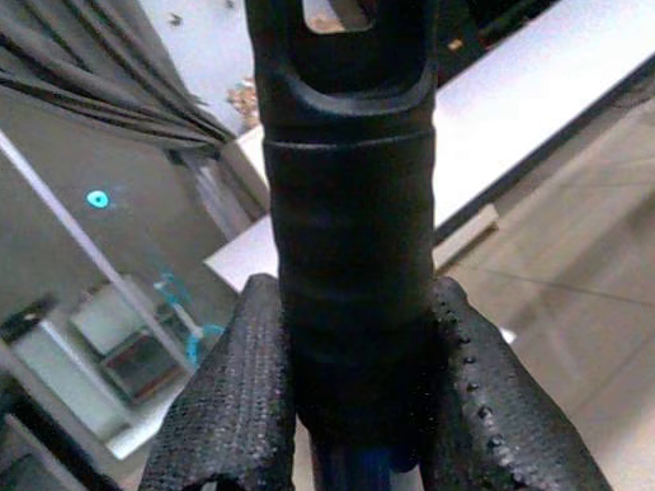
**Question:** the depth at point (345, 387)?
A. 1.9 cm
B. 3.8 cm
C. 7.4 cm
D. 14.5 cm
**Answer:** C. 7.4 cm

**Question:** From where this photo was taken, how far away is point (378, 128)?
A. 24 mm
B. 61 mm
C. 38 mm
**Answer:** B. 61 mm

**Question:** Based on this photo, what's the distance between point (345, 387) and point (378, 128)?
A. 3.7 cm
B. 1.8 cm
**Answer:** A. 3.7 cm

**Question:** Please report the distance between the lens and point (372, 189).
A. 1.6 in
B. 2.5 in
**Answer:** B. 2.5 in

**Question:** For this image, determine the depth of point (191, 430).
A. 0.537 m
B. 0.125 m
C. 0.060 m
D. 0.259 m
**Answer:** C. 0.060 m

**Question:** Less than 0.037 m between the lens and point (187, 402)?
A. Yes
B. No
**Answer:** B. No

